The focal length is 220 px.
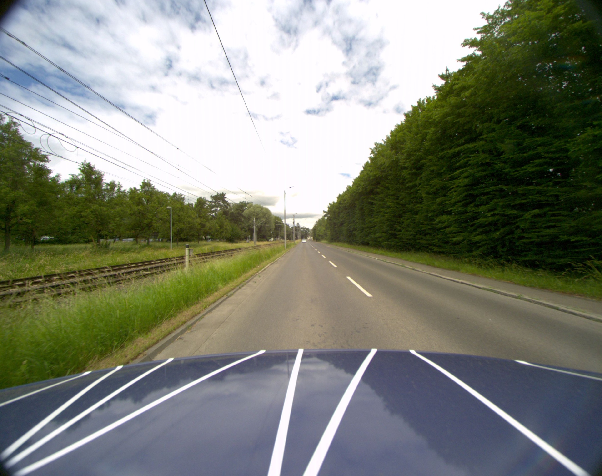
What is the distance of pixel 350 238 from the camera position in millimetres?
42882

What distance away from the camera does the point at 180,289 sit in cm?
494

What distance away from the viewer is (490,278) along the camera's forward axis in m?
8.61

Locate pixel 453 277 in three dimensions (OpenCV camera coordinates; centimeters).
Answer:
(649, 167, 917)

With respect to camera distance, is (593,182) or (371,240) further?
(371,240)

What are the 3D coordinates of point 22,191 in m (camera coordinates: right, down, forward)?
(-22.78, -3.77, 17.85)

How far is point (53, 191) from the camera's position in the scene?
17512 millimetres

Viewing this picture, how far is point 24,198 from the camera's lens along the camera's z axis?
16064 mm

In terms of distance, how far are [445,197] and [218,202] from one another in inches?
2843

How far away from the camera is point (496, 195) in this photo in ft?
33.2

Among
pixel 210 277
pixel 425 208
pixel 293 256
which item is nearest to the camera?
pixel 210 277

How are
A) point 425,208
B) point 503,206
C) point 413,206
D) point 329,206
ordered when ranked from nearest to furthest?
point 503,206
point 425,208
point 413,206
point 329,206

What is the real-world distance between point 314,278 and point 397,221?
15388 millimetres

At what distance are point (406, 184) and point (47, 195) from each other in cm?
2851

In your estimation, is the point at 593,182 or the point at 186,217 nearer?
the point at 593,182

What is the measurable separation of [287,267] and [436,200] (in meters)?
11.0

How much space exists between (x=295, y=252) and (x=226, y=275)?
1826cm

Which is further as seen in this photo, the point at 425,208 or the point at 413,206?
the point at 413,206

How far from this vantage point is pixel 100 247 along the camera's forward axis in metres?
23.9

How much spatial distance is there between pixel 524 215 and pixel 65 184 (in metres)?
30.3

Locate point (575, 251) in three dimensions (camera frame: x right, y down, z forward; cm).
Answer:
(990, 49, 778)

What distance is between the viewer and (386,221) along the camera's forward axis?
24522 millimetres

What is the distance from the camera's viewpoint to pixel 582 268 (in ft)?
26.4
